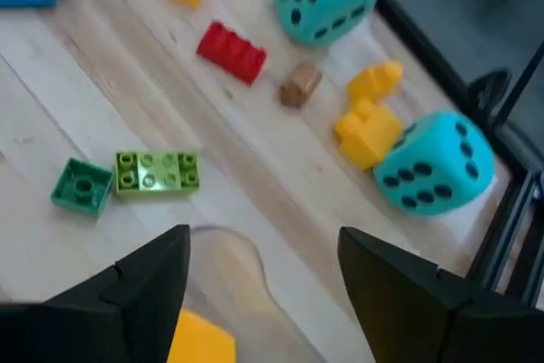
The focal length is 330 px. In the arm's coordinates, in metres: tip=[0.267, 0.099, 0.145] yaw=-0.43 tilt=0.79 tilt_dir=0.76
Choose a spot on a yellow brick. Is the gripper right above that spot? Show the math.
Yellow brick: pixel (201, 343)
Spot straight below the gripper: (174, 275)
Offset right in the image ≈ 0.015 m
Offset up in the image ≈ -0.044 m
Image right, in the arm's axes = (cos(yaw), sin(yaw)) = (cos(-0.43), sin(-0.43)) = (0.909, -0.417)
Image up, in the arm's axes = (-sin(yaw), cos(yaw)) = (0.417, 0.909)
Move = offset right × image right + offset up × image up = 0.015 × (0.909, -0.417) + (-0.044) × (0.417, 0.909) = (-0.005, -0.046) m
New position = tip + move = (0.267, 0.099) + (-0.005, -0.046) = (0.262, 0.053) m
Distance to move = √((-0.005)² + (-0.046)²) = 0.046 m
Lined up (within 0.02 m)? 0.046 ≥ 0.02, so no
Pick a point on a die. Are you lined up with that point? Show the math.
Die: pixel (434, 172)
Spot straight below the gripper: (174, 275)
Offset right in the image ≈ 0.223 m
Offset up in the image ≈ 0.095 m
Image right, in the arm's axes = (cos(yaw), sin(yaw)) = (cos(-0.43), sin(-0.43)) = (0.909, -0.417)
Image up, in the arm's axes = (-sin(yaw), cos(yaw)) = (0.417, 0.909)
Move = offset right × image right + offset up × image up = 0.223 × (0.909, -0.417) + 0.095 × (0.417, 0.909) = (0.242, -0.007) m
New position = tip + move = (0.267, 0.099) + (0.242, -0.007) = (0.509, 0.092) m
Distance to move = √(0.242² + (-0.007)²) = 0.242 m
Lined up (within 0.02 m)? 0.242 ≥ 0.02, so no
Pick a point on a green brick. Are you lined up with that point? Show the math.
Green brick: pixel (81, 191)
Spot straight below the gripper: (174, 275)
Offset right in the image ≈ -0.073 m
Offset up in the image ≈ 0.053 m
Image right, in the arm's axes = (cos(yaw), sin(yaw)) = (cos(-0.43), sin(-0.43)) = (0.909, -0.417)
Image up, in the arm's axes = (-sin(yaw), cos(yaw)) = (0.417, 0.909)
Move = offset right × image right + offset up × image up = -0.073 × (0.909, -0.417) + 0.053 × (0.417, 0.909) = (-0.044, 0.079) m
New position = tip + move = (0.267, 0.099) + (-0.044, 0.079) = (0.223, 0.178) m
Distance to move = √((-0.044)² + 0.079²) = 0.090 m
Lined up (within 0.02 m)? 0.090 ≥ 0.02, so no
